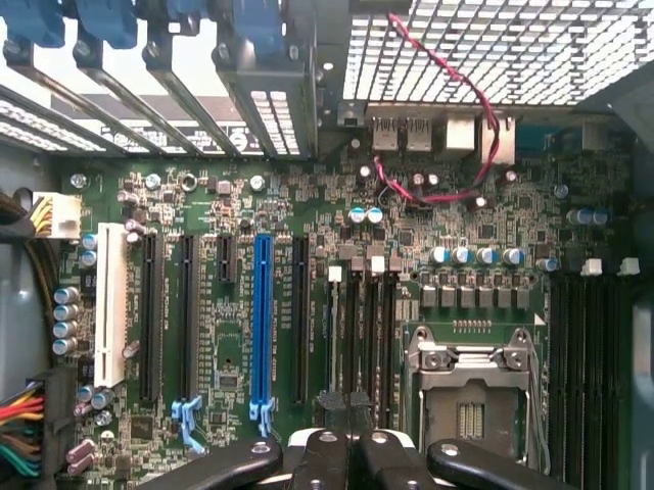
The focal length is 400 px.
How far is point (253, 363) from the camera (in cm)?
21.8
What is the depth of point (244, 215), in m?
0.23
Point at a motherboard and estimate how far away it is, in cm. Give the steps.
Position in the image: (250, 290)
Opposite edges: (75, 320), (551, 300)
Size in pixels = √((551 - 75)² + (320 - 300)²) = 476 px
Actual size ≈ 27.0 cm
Distance = focal length · actual size / size in pixels = 400 · 27.0 / 476 = 22.7 cm
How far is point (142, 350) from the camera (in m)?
0.22
